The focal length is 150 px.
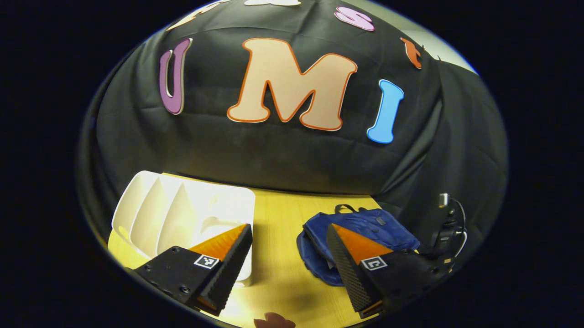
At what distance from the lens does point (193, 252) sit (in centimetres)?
6.9

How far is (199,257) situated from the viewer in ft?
0.214

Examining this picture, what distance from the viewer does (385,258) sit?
0.064 metres

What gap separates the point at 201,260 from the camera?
0.203 ft

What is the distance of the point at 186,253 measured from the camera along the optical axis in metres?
0.065
